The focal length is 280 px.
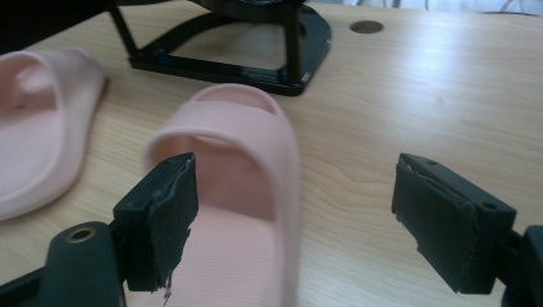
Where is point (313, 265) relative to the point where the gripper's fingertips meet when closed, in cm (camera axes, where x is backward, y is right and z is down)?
(-7.1, 1.9, 6.8)

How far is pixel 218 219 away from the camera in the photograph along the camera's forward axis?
214mm

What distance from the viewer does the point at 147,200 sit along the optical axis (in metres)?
0.068

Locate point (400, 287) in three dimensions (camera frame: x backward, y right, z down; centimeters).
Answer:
(-16.9, 7.9, 8.2)

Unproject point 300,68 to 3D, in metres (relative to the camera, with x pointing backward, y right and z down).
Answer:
(-0.299, 0.031, -0.091)

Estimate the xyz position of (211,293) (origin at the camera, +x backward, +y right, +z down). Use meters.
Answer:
(-0.178, -0.038, 0.090)

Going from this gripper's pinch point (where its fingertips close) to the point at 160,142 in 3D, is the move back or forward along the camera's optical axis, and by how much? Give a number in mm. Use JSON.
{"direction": "forward", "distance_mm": 56}

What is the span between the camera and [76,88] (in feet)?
1.009

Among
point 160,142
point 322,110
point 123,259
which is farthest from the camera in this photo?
point 322,110

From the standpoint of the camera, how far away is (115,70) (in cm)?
39.9

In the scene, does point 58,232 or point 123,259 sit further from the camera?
point 58,232

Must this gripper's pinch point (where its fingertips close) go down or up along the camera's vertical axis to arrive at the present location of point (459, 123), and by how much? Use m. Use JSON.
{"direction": "up", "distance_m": 0.035}

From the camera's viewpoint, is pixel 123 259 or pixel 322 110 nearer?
pixel 123 259

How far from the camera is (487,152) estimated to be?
0.233m

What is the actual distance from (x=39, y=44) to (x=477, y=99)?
0.678 m

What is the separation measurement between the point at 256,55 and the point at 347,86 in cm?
14.2

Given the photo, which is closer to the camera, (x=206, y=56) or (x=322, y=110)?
(x=322, y=110)

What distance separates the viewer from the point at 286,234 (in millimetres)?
198

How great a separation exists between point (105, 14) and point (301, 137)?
1.847 ft

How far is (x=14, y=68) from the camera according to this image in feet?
1.026

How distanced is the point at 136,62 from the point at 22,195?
235 millimetres

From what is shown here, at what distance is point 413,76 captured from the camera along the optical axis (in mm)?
318

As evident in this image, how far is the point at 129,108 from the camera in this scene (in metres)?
0.329

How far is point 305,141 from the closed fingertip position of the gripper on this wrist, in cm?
15.3

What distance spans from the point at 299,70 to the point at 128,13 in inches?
18.35

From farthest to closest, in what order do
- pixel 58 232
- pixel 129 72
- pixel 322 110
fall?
1. pixel 129 72
2. pixel 322 110
3. pixel 58 232

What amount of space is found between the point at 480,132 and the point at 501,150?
0.024 m
